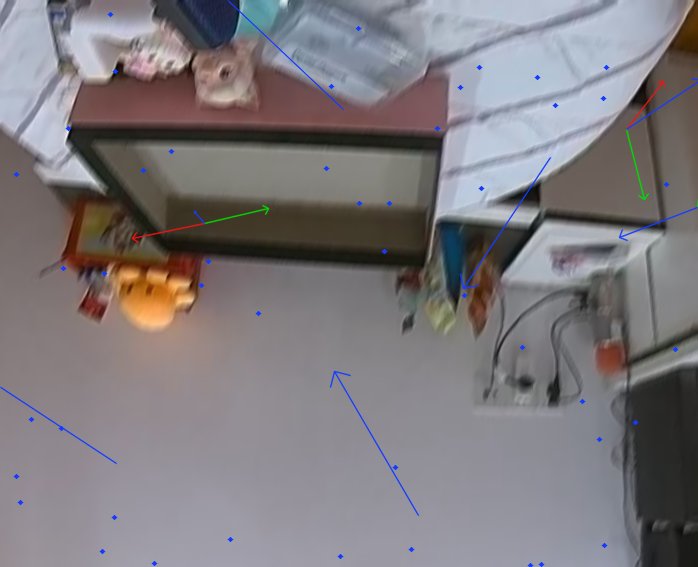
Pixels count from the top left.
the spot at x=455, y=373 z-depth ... 5 ft.
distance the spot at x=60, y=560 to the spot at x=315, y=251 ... 4 ft.
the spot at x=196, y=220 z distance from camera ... 2 ft.
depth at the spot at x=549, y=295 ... 5 ft.
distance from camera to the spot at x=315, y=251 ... 2 ft.
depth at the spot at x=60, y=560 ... 5 ft.
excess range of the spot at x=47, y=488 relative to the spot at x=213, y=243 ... 3 ft.
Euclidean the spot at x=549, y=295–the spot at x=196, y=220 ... 4 ft.
